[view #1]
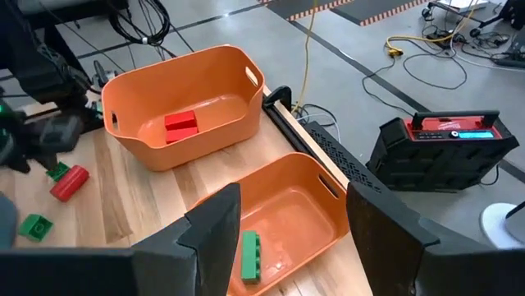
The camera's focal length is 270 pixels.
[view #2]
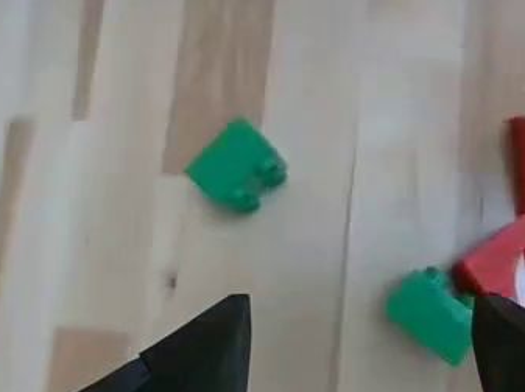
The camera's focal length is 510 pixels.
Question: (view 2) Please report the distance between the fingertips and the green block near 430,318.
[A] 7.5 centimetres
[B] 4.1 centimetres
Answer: [A]

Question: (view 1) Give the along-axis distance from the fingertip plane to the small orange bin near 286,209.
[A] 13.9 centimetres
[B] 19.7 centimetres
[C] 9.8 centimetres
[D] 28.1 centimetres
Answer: [D]

